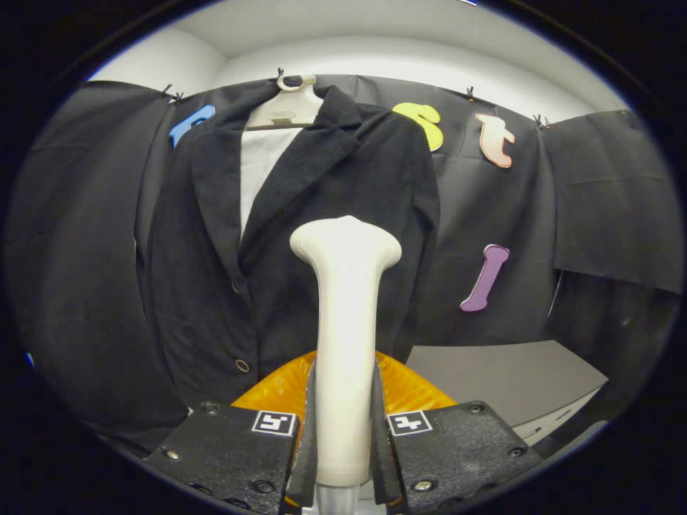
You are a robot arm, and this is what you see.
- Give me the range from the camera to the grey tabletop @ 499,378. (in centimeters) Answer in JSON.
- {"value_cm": 30.8}
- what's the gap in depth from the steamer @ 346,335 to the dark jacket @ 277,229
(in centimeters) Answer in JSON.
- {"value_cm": 14.3}
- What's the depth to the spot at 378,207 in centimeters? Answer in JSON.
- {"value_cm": 25.7}
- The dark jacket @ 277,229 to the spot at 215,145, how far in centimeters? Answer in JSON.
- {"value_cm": 17.6}
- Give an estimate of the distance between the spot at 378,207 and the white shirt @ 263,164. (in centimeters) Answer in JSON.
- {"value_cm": 15.9}
